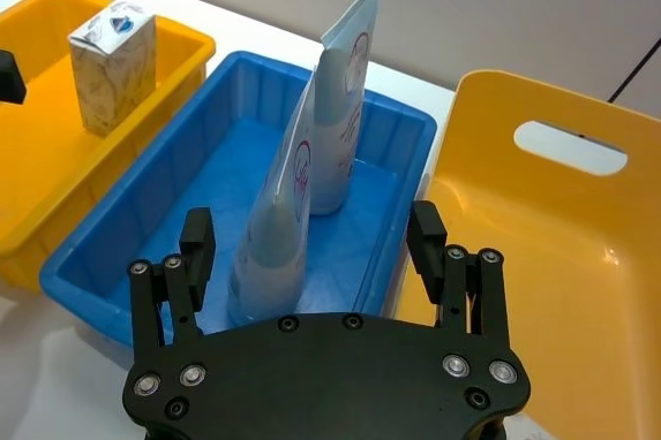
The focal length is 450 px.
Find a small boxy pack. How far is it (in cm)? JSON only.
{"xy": [113, 63], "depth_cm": 32.4}
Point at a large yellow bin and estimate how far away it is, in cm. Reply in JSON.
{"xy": [546, 230], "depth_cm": 38.0}
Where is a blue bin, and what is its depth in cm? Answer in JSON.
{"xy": [154, 202], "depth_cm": 32.1}
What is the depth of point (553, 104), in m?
0.321
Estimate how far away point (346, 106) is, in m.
0.271
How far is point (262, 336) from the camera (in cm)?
11.3
